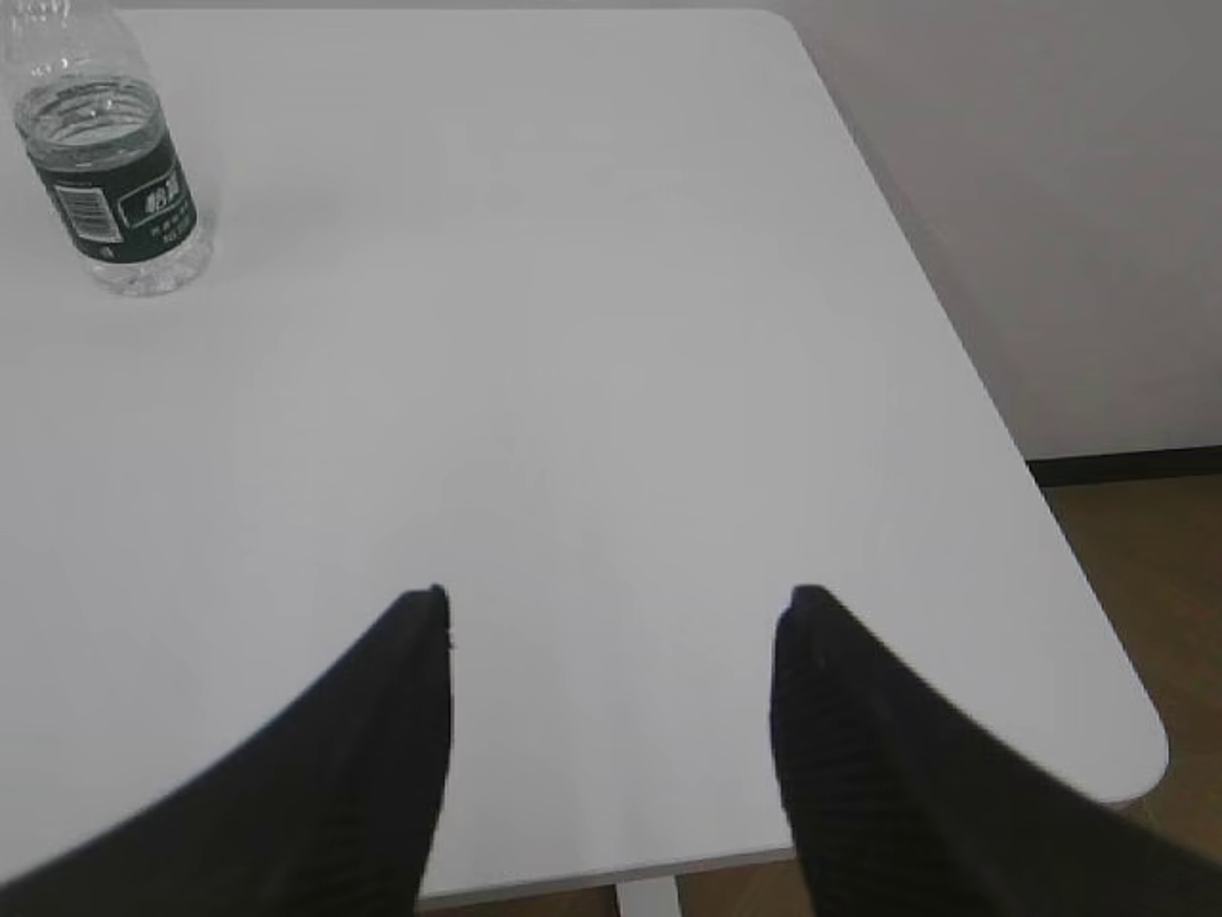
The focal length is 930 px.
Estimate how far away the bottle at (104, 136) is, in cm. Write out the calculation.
Actual size ≈ 6.1 cm
Edges: (35, 171), (163, 107)
Apparent size = √((163 - 35)² + (171 - 107)²) = 143 px
Depth = focal length × actual size / apparent size = 930 × 6.1 / 143 = 39.7 cm
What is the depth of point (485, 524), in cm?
39.9
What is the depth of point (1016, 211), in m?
0.90
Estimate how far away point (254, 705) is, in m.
0.34
